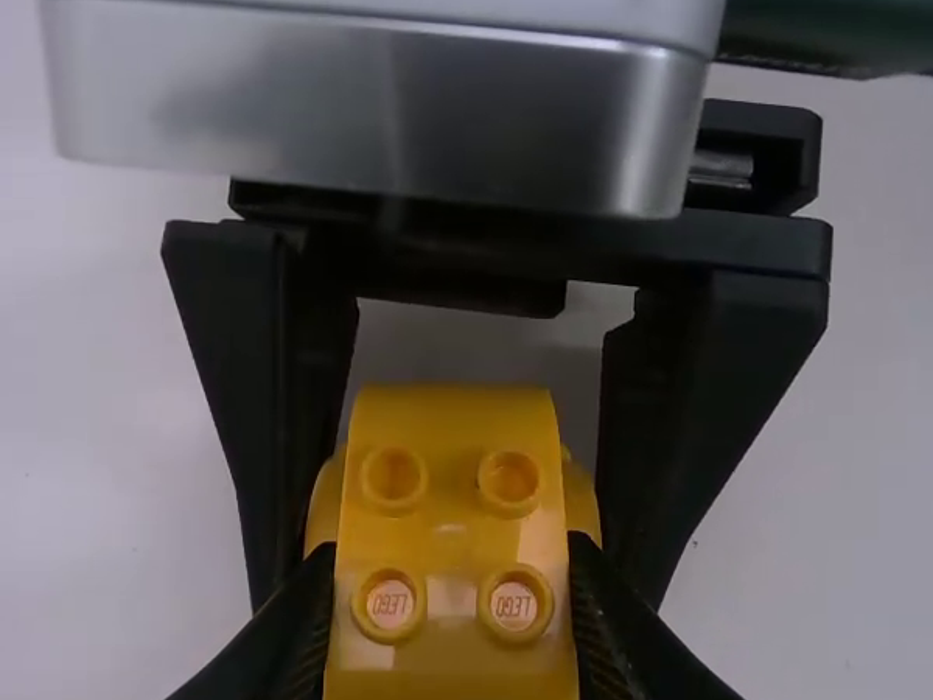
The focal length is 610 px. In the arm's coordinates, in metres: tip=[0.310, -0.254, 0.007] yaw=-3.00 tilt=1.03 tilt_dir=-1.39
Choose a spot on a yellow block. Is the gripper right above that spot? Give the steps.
Yellow block: pixel (451, 504)
Where the gripper would land: (451, 573)
Gap right in the image ≈ 0.001 m
Gap up in the image ≈ 0.007 m
Image right, in the arm's axes = (cos(yaw), sin(yaw)) = (cos(-3.00), sin(-3.00)) = (-0.990, -0.141)
Image up, in the arm's axes = (-sin(yaw), cos(yaw)) = (0.141, -0.990)
Move = gap right × image right + gap up × image up = 0.001 × (-0.990, -0.141) + 0.007 × (0.141, -0.990) = (0.000, -0.007) m
Target = tip + move = (0.310, -0.254) + (0.000, -0.007) = (0.310, -0.261) m
Distance to move = √(0.000² + (-0.007)²) = 0.007 m
Lined up (within 0.02 m)? 0.007 < 0.02, so yes
